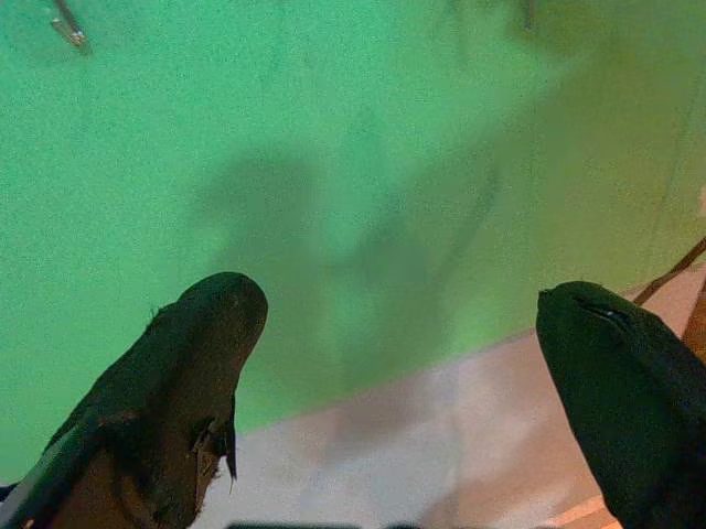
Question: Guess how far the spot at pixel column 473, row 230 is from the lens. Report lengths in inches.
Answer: 11.9

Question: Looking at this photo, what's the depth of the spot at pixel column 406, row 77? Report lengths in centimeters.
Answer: 23.0

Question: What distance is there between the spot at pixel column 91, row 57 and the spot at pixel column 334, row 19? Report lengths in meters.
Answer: 0.105

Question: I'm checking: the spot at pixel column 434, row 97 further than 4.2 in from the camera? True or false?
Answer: True

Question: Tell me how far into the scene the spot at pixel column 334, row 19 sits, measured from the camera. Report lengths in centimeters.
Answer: 20.4

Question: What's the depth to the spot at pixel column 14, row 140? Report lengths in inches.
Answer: 7.6

